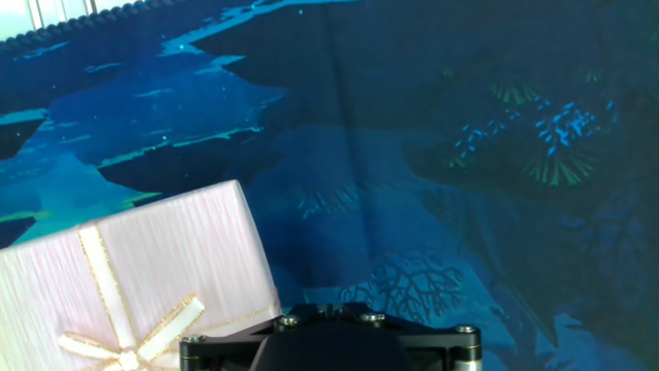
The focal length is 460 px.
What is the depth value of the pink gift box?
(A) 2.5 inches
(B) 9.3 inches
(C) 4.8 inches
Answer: B
